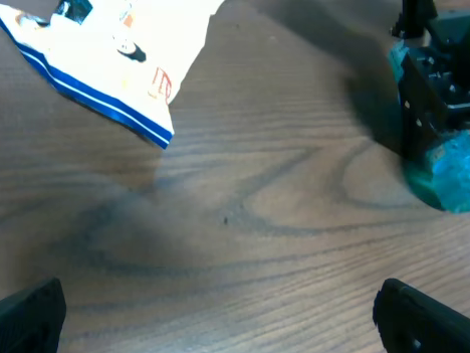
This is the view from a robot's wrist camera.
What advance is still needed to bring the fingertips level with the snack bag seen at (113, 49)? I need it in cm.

13.1 cm

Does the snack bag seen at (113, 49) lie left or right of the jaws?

left

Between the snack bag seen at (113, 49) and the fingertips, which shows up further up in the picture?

the snack bag seen at (113, 49)

